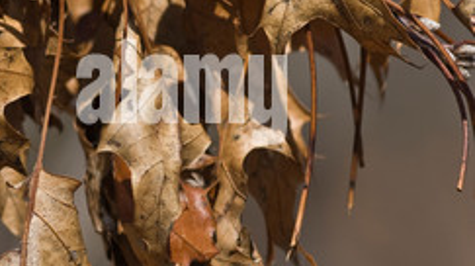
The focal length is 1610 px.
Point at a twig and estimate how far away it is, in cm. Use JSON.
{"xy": [311, 147], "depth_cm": 35.7}
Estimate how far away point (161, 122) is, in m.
0.352
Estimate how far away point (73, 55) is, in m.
0.365
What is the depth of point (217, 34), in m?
0.367
